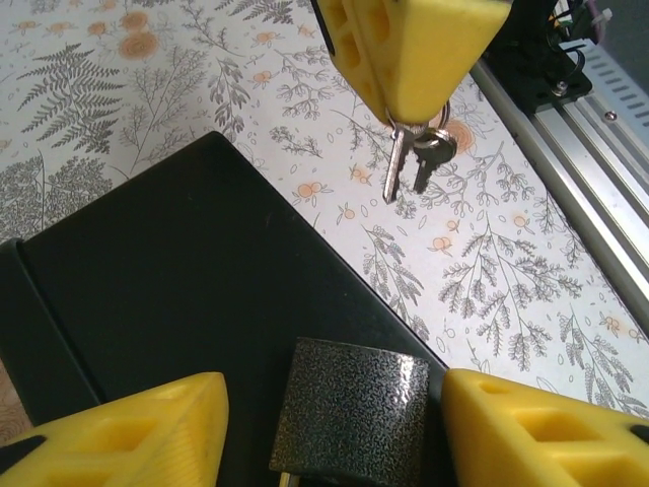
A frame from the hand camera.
Operator: Please tell me the depth of point [517, 334] as seen from the camera.
A: 27.6 cm
B: 57.9 cm
C: 121.6 cm
Robot: A
Operator: Along the viewing direction, how far away is the counter at [507, 264]?
A: 15.3 cm
B: 29.8 cm
Robot: B
Operator: Find which of point [516, 220] and point [271, 360] lies farther from the camera.
A: point [516, 220]
B: point [271, 360]
Robot: A
